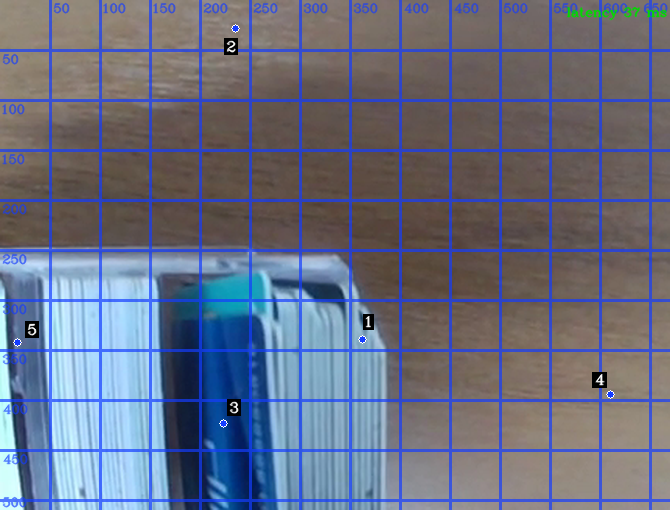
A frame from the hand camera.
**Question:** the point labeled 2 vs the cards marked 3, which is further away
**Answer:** the point labeled 2

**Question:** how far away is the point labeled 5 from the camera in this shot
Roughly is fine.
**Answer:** about 11 cm

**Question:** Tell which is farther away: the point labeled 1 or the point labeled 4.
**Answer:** the point labeled 4

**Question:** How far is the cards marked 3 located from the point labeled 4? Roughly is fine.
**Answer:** about 12 cm

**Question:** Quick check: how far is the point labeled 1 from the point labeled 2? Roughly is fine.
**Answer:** about 11 cm

